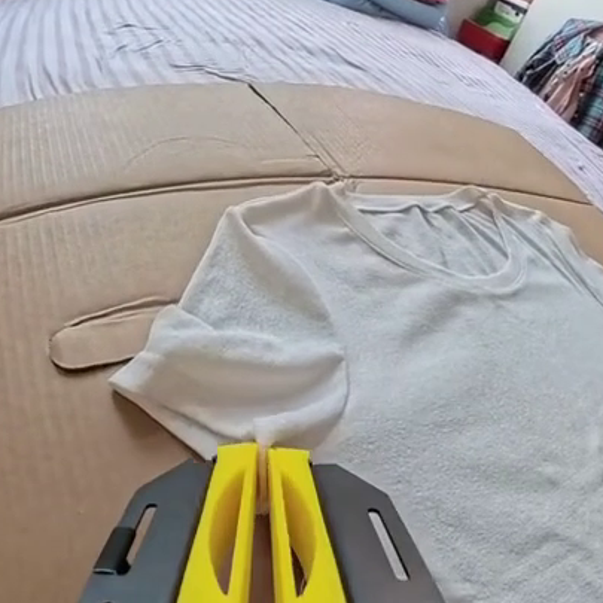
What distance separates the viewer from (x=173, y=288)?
0.990 ft

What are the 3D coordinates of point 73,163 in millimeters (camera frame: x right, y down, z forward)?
(-215, -152, 383)

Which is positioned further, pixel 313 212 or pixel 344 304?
pixel 313 212

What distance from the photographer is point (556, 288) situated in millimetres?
475

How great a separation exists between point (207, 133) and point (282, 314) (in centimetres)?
27.6

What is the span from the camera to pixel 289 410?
9.94 inches

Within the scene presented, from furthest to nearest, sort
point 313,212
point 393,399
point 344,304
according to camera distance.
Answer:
1. point 313,212
2. point 344,304
3. point 393,399

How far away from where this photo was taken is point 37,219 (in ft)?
1.050

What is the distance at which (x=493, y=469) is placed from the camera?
0.271 m

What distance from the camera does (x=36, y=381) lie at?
22.3cm

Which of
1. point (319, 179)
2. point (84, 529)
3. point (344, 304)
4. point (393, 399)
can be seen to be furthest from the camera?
point (319, 179)

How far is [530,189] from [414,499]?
0.640m

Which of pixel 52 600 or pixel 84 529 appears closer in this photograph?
pixel 52 600

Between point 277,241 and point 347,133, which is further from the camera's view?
point 347,133

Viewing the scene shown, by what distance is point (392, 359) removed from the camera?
310 mm

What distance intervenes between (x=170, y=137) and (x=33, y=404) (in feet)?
1.103

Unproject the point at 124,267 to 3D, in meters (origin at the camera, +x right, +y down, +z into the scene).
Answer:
(-0.130, -0.031, 0.304)

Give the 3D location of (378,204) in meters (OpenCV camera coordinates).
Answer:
(0.081, -0.104, 0.453)

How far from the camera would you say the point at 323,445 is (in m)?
0.242

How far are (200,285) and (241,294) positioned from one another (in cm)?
3.1

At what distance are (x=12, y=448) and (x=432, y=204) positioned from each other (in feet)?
1.561

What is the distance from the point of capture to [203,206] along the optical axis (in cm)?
37.7

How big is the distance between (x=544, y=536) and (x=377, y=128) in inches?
21.88
